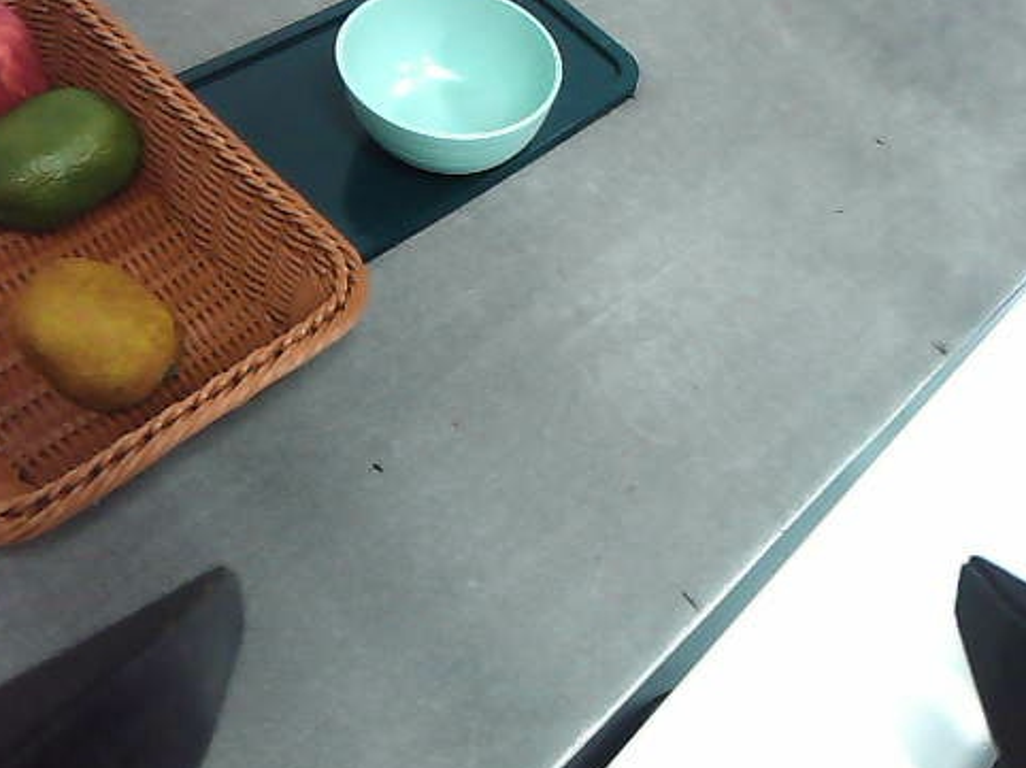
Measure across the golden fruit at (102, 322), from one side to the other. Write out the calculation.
Physical size: about 5.5 cm
Edges: (54, 385), (135, 281)
Size in the image = sqrt((135 - 54)^2 + (385 - 281)^2) = 132 px
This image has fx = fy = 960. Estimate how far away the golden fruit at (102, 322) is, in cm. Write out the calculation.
Distance from the camera = focal length * physical size / size in the image = 960 * 5.5 / 132 = 40.0 cm
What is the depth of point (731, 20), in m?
0.67
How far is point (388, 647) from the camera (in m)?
0.41
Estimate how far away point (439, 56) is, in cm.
57.2
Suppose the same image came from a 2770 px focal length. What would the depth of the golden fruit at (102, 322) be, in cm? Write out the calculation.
Distance from the camera = focal length * physical size / size in the image = 2770 * 5.5 / 132 = 115.4 cm
